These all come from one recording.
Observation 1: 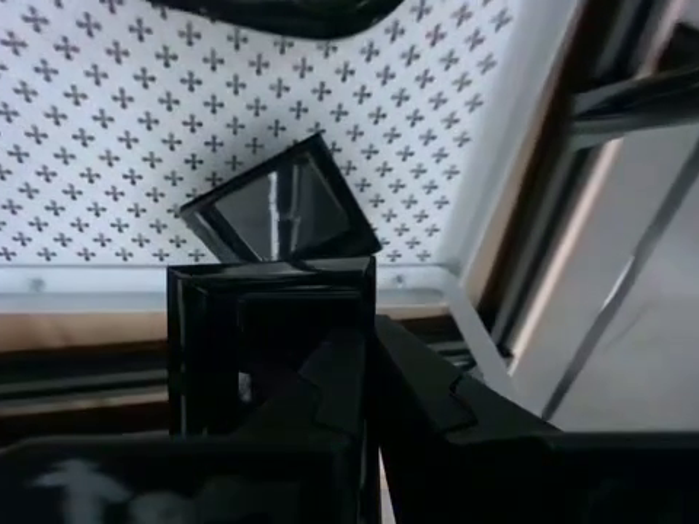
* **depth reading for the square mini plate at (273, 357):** 0.109 m
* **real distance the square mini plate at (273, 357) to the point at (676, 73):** 0.183 m
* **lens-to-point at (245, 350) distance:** 0.110 m
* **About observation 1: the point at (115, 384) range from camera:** 0.237 m
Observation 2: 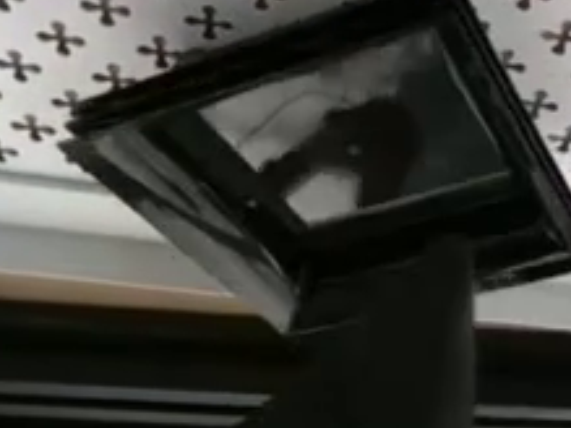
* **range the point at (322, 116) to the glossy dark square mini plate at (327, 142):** 0.006 m
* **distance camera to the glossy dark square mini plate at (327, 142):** 0.132 m
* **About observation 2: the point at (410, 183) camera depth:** 0.139 m
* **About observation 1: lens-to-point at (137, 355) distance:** 0.243 m
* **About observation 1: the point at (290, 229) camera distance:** 0.196 m
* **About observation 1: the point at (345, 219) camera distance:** 0.200 m
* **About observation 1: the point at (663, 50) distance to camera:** 0.190 m
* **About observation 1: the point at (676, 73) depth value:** 0.182 m
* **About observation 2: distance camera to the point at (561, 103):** 0.141 m
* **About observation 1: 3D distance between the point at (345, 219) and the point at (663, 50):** 0.141 m
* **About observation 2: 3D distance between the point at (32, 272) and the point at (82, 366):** 0.037 m
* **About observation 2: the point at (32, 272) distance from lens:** 0.190 m
